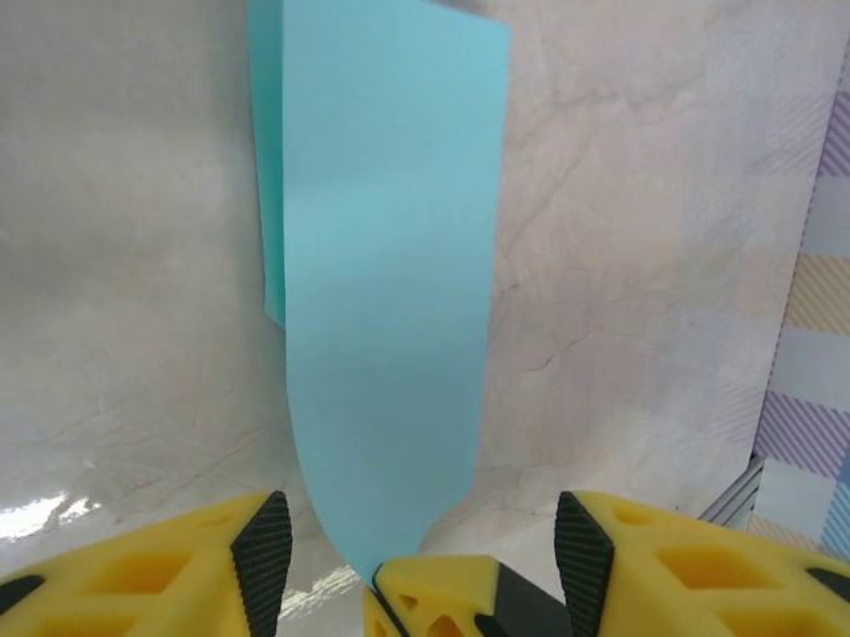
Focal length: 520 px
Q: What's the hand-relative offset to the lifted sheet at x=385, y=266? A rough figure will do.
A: left by 1 centimetre / up by 1 centimetre / forward by 10 centimetres
